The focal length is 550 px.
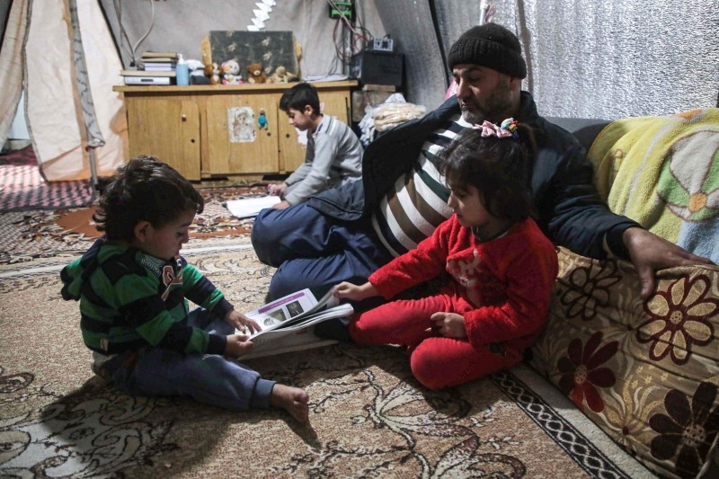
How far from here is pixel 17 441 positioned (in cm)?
108

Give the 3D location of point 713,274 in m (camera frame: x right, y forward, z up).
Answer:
(0.65, 1.00, -0.06)

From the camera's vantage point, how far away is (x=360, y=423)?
1131 mm

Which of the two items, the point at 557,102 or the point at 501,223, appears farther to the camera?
the point at 557,102

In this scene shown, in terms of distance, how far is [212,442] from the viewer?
1.07 metres

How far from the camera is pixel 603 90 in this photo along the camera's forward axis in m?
1.82

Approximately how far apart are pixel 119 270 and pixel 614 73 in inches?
62.0

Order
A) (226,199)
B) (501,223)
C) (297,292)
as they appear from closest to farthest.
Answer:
(501,223), (297,292), (226,199)

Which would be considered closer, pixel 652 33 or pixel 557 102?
pixel 652 33

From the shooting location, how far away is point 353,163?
9.20 ft

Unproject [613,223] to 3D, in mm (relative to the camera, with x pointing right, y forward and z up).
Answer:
(538, 1158, 34)

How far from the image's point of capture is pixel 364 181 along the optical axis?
1.60m

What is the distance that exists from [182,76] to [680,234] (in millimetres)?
3510

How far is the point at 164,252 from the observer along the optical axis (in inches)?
46.3

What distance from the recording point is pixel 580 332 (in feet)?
4.00

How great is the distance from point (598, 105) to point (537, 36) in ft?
1.60

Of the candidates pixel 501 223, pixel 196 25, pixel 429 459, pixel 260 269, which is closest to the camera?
pixel 429 459

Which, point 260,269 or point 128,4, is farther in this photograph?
point 128,4

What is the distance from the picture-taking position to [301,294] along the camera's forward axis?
1.48 metres

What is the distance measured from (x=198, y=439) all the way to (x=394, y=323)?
526mm

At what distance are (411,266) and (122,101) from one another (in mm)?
3550

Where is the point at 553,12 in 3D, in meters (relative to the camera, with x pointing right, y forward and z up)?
(0.73, 2.05, 0.85)

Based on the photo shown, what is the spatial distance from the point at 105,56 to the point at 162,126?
769 millimetres
